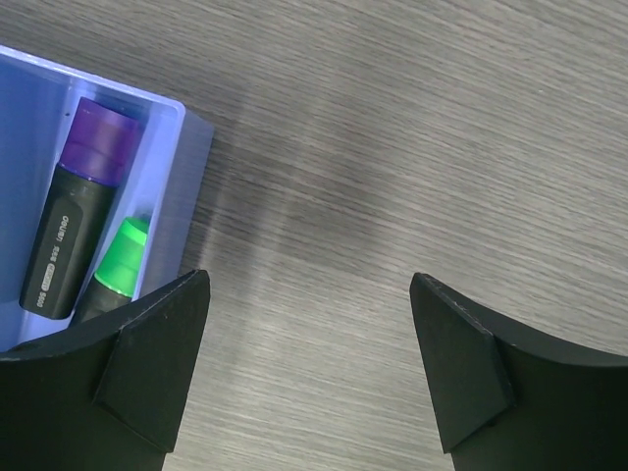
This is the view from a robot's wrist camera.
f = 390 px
estimated depth of the spot at pixel [189, 169] (meters): 0.156
estimated depth of the spot at pixel [488, 99] (meters): 0.194
the spot at pixel [377, 394] camera distance (meters): 0.220
the spot at pixel [599, 96] distance to camera (meters): 0.197
camera-to-spot at pixel [343, 131] distance (meters): 0.193
viewer distance to the spot at pixel [370, 359] (meters): 0.216
